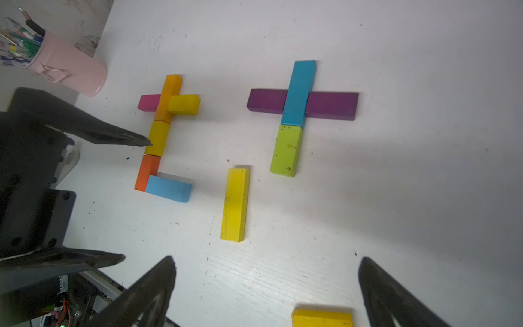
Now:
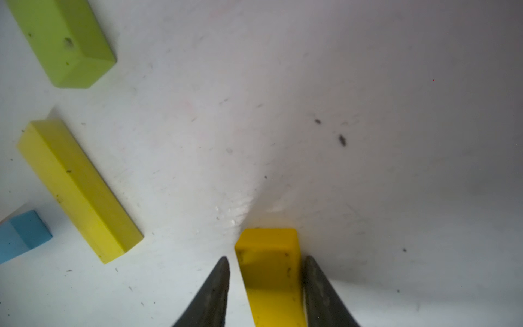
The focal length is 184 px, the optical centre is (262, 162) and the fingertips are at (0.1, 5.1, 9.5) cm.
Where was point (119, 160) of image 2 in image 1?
[262, 203]
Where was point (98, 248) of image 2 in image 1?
[225, 230]
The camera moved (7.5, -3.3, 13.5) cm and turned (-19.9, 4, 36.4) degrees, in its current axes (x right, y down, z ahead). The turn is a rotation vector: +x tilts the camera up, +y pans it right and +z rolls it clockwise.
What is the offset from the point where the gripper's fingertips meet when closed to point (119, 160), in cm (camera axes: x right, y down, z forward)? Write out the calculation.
Match in image 1: (262, 203)
Lens distortion: small
Corrected for the turn = (262, 203) rotated by (19.9, -4, -36.4) degrees = (254, 139)
Parallax in x = 254 - 119 = 135 px
Pixels from centre = 254 - 262 = -8 px
Depth = (focal length × move right - pixels from centre × move ahead) / parallax = (184 × 7.5 - (-8) × 13.5) / 135 = (1380 - (-108)) / 135 = 1488 / 135 = 11.0 cm
Right of the camera = (x - centre x) × depth / focal length = (119 - 262) × 11.0 / 184 = -8.5 cm
Down from the camera = (y - centre y) × depth / focal length = (160 - 162) × 11.0 / 184 = -0.1 cm
Offset = (right, down, depth) - fingertips = (-8.5, -0.1, 11.0) - (0.1, 5.1, 9.5) = (-8.6, -5.2, 1.5) cm
Between the fingers? no
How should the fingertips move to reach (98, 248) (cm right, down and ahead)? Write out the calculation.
Match in image 1: (225, 230)
Lens distortion: small
Corrected for the turn = (225, 230) rotated by (19.9, -4, -36.4) degrees = (241, 179)
Parallax in x = 241 - 98 = 143 px
Pixels from centre = 241 - 262 = -21 px
Depth = (focal length × move right - pixels from centre × move ahead) / parallax = (184 × 7.5 - (-21) × 13.5) / 143 = (1380 - (-283.5)) / 143 = 1663.5 / 143 = 11.6 cm
Right of the camera ≈ -10.4 cm
Down from the camera ≈ 5.1 cm
Offset = (right, down, depth) - fingertips = (-10.4, 5.1, 11.6) - (0.1, 5.1, 9.5) = (-10.5, 0.0, 2.1) cm
Between the fingers? no
